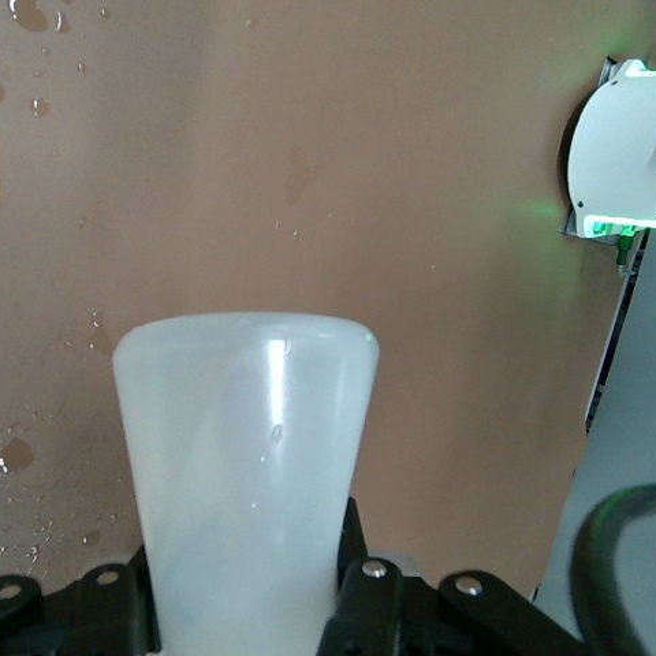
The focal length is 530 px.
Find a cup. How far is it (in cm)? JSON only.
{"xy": [243, 403], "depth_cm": 11.7}
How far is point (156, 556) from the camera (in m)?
0.119
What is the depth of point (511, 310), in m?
0.579
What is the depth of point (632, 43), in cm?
57.1
